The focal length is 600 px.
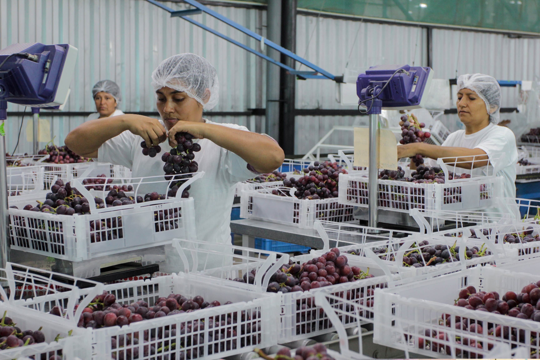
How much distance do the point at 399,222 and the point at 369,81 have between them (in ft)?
2.17

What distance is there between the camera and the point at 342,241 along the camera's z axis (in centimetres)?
217

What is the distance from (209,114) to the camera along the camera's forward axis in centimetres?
738

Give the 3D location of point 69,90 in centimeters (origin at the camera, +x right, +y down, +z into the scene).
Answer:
(-207, -93, 621)

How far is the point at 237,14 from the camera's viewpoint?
7484 mm

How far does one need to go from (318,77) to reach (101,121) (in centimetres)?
407

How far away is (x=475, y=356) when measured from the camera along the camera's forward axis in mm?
1205

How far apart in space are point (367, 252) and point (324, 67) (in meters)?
6.74

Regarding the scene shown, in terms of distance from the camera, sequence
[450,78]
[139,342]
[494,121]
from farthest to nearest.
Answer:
[450,78]
[494,121]
[139,342]

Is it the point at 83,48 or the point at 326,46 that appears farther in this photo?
the point at 326,46

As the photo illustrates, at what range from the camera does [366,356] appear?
135cm

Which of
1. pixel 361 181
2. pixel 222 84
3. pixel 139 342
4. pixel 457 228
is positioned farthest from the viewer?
pixel 222 84

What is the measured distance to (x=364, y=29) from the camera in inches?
319

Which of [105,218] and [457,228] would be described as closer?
[105,218]

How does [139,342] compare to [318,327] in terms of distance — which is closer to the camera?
[139,342]

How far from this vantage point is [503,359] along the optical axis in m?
0.90

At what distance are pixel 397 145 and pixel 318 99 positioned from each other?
536 cm

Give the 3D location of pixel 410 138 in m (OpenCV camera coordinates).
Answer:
(0.69, -0.21, 2.94)

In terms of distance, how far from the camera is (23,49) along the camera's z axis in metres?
1.77

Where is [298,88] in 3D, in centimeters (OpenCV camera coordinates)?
(38, -120, 784)

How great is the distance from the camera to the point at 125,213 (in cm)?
182

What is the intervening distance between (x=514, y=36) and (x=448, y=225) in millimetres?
7819

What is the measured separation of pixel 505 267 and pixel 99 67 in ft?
19.1
